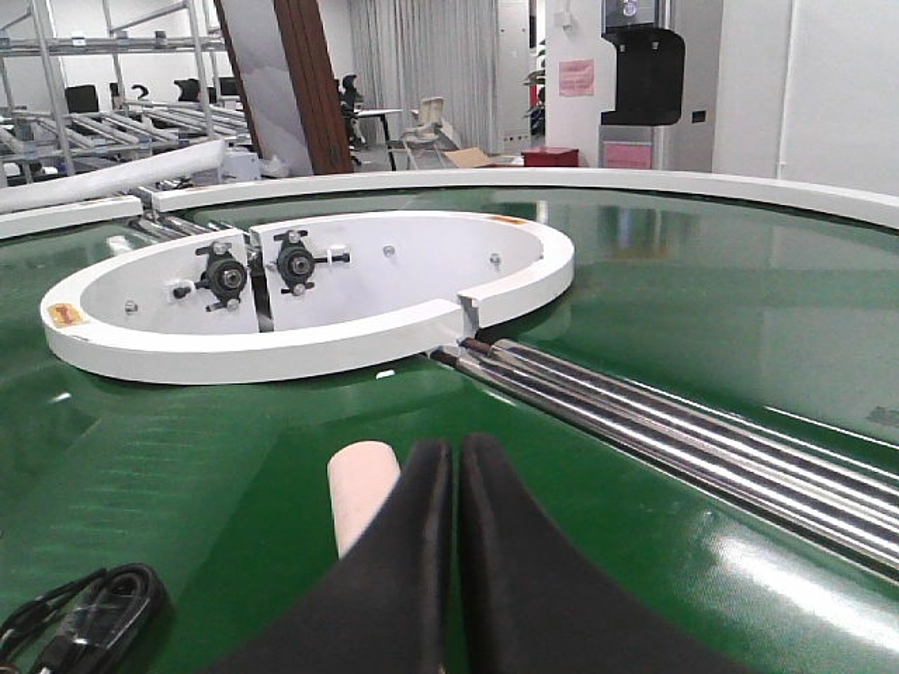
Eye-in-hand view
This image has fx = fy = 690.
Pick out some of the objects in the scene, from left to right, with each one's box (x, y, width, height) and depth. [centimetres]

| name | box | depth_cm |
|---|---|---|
| black coiled cable | [0, 563, 166, 111] | 34.1 |
| white roll | [0, 139, 226, 74] | 190.9 |
| white curved frame | [41, 212, 534, 173] | 65.3 |
| white curved frame | [153, 167, 746, 62] | 106.1 |
| black valve | [195, 242, 54, 70] | 103.8 |
| black valve | [274, 230, 76, 65] | 111.5 |
| white roll | [327, 441, 73, 115] | 36.6 |
| metal rod | [455, 352, 444, 225] | 39.0 |

